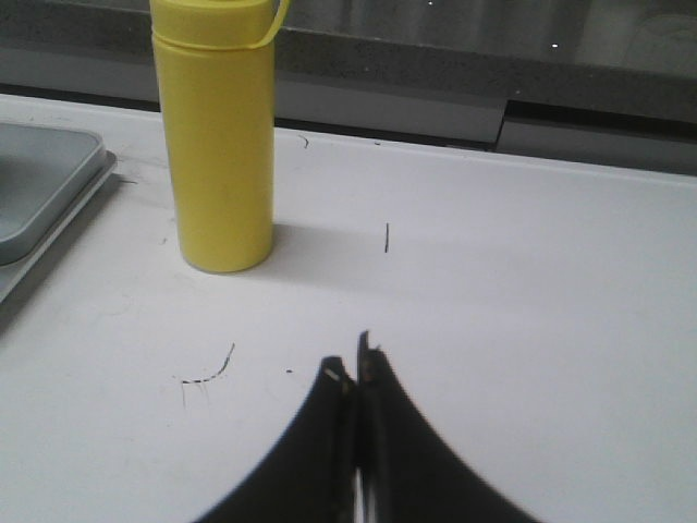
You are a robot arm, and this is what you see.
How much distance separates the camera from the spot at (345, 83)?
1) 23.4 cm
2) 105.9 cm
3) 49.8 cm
3)

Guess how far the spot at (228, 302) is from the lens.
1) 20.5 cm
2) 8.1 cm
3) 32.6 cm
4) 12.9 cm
3)

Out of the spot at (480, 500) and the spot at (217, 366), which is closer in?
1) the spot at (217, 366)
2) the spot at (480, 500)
2)

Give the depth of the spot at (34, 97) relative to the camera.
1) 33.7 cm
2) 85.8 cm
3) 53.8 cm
3)

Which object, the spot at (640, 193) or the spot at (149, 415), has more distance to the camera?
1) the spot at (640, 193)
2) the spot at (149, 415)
1)

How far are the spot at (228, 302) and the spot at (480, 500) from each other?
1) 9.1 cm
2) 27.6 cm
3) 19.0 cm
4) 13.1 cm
2)

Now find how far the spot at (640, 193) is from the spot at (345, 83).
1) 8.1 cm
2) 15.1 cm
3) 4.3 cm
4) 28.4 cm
4)

